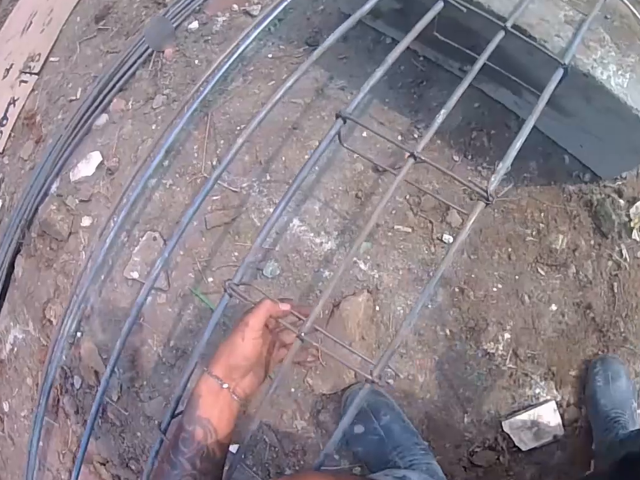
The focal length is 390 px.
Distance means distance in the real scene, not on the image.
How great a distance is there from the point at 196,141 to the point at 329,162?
251 millimetres

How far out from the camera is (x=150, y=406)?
24.36 inches

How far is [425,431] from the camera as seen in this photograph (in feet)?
1.818

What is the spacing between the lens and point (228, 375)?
13.96 inches

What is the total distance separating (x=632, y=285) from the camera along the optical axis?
526 mm

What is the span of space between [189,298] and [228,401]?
0.300m

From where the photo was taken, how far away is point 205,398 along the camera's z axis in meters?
0.345

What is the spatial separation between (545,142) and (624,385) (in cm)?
45.8

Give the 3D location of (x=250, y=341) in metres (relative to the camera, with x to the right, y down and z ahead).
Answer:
(-0.070, 0.094, 0.364)

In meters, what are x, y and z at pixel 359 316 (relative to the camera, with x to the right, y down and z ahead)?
(0.056, 0.111, 0.563)

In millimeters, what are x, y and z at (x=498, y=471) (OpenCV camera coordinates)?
(275, 393, 524)

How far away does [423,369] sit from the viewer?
0.576 m

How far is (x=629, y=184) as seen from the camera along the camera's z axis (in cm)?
56.1

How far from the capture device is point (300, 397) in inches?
22.80

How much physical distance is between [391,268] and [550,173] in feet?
1.061

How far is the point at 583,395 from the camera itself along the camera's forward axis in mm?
534
